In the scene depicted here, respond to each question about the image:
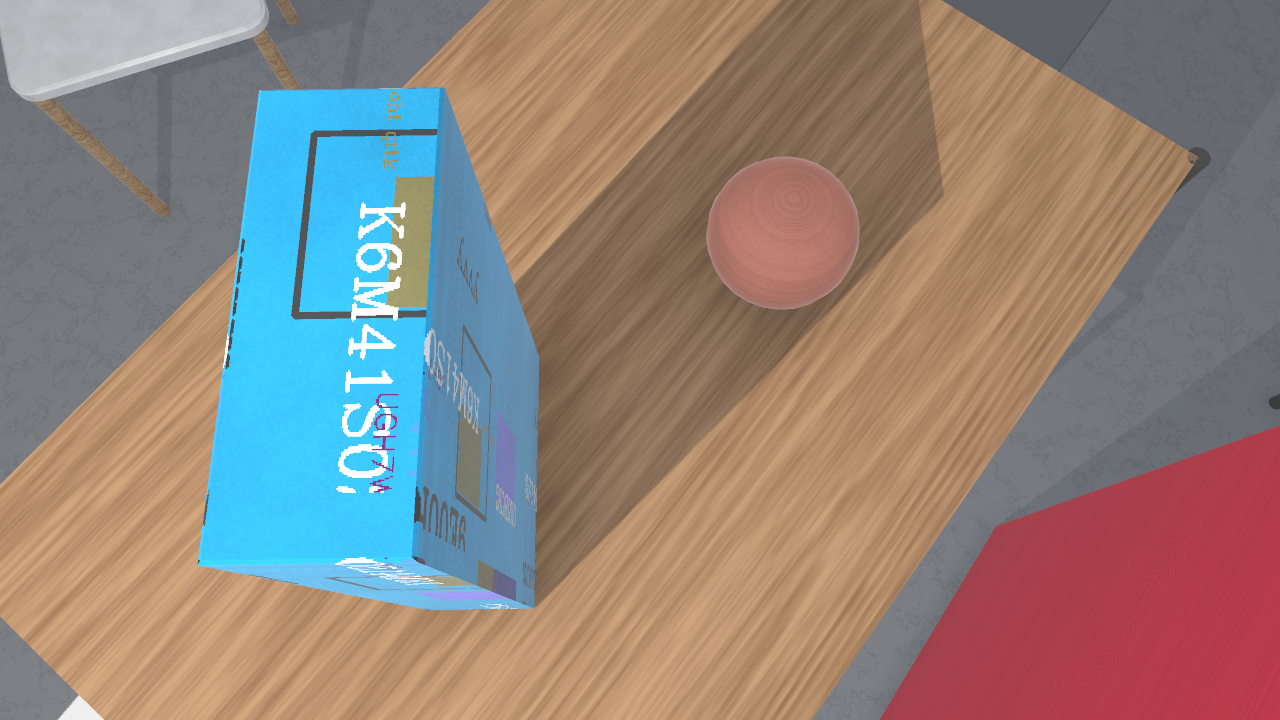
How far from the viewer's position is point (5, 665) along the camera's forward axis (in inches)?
66.26

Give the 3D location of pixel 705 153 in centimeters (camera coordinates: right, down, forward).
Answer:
(2.8, -8.7, 38.6)

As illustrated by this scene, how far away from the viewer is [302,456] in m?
0.162

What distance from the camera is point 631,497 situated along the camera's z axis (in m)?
0.341

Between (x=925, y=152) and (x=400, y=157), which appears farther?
(x=925, y=152)

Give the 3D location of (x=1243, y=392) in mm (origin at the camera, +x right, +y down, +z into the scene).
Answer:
(1215, 65, 1836)

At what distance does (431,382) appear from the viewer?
170 mm

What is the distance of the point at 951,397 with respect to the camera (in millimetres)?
353

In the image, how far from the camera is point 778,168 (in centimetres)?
32.4

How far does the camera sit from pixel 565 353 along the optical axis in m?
0.359

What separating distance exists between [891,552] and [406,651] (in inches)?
7.05

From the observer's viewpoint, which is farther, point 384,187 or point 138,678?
point 138,678

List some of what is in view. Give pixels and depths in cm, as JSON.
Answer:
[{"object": "ball", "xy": [783, 233], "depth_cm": 31.5}]

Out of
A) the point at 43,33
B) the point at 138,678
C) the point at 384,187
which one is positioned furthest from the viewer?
the point at 43,33

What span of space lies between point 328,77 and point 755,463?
6.552 ft

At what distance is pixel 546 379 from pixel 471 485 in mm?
148

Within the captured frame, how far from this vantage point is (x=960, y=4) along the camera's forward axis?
131.4 cm

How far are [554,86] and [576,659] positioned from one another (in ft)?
0.777
